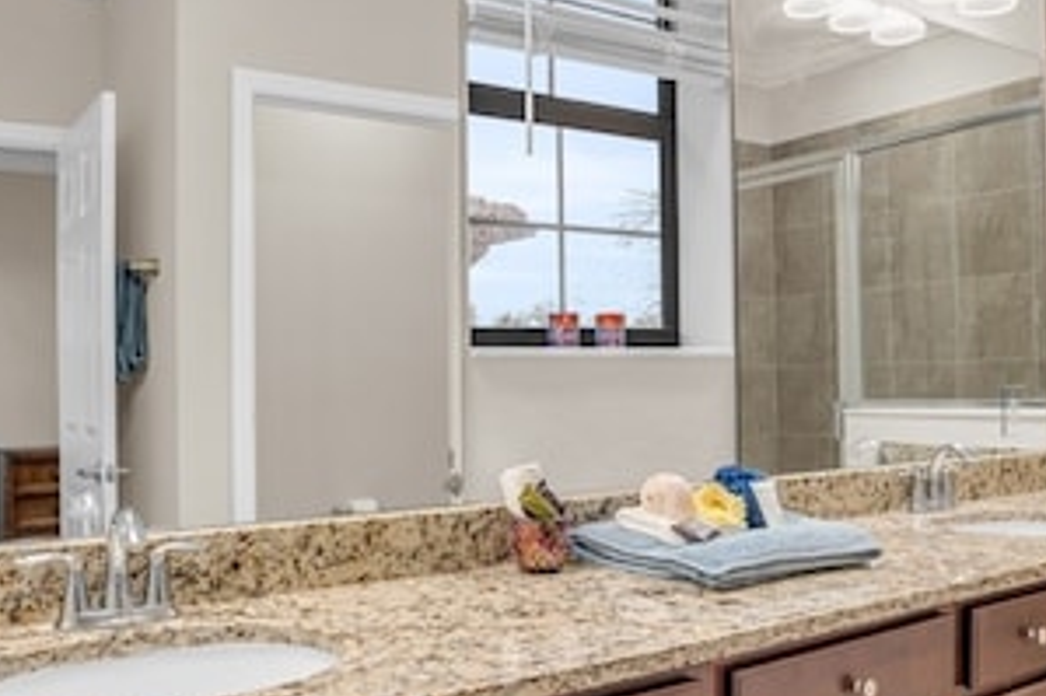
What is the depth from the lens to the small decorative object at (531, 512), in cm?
175.4
